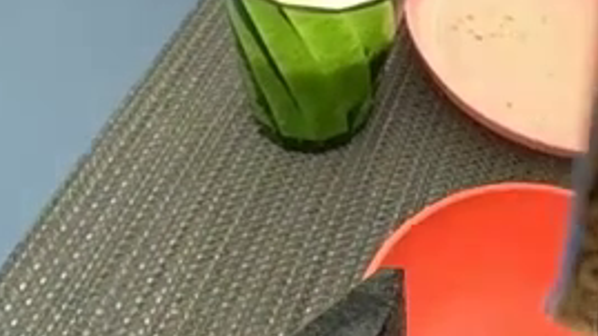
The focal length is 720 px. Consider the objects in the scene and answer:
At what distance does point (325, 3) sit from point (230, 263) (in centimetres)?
12.8

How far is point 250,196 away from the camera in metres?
0.369

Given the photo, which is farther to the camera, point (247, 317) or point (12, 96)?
point (12, 96)

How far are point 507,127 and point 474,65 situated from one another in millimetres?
61

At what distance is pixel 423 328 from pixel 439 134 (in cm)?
12.5

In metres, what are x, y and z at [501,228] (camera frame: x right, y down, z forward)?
(0.086, 0.026, 0.298)

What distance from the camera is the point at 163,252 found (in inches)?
13.84

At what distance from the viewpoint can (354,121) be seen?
0.375 m

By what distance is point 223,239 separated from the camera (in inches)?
13.98

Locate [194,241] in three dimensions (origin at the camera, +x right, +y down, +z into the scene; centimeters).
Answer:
(-4.6, 3.4, 35.4)

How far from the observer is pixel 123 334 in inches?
12.96

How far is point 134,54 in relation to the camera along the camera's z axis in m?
0.422

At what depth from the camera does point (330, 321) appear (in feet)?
0.279

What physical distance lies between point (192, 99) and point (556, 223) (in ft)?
0.677

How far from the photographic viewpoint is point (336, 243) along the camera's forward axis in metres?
0.353

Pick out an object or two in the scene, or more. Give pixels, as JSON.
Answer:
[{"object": "green cup", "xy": [314, 7]}]
